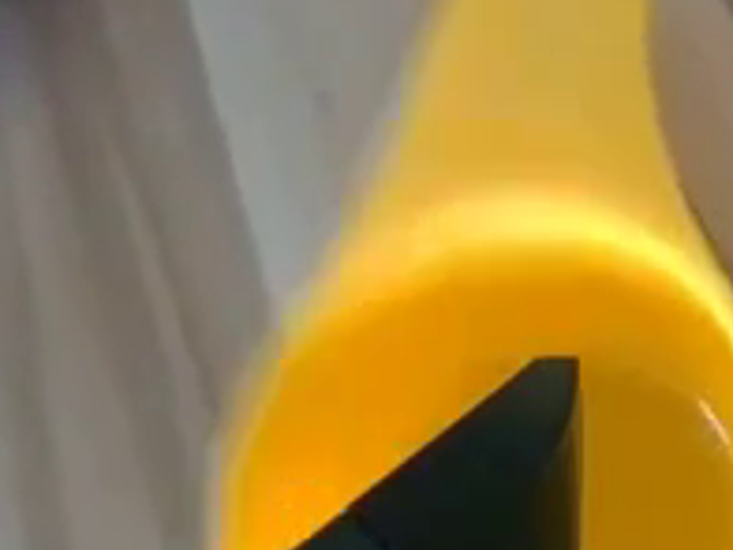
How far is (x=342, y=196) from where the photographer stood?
220mm

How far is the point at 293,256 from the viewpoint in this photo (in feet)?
0.724

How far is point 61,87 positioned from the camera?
0.261 metres

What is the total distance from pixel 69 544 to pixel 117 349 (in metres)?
0.034

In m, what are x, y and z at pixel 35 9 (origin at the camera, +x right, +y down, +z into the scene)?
(-0.068, -0.056, 0.274)

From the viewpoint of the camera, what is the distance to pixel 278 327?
0.709 feet

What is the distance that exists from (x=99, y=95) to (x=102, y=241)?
0.109 ft

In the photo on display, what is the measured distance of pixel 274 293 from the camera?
219 millimetres

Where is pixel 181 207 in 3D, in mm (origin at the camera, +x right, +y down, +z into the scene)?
(-33, -13, 236)

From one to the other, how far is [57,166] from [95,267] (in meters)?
0.026

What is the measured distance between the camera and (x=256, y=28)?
244 millimetres

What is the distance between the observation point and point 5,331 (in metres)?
0.243

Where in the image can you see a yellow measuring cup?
[529,166]

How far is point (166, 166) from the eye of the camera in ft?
0.790

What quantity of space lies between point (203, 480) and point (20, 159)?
84mm
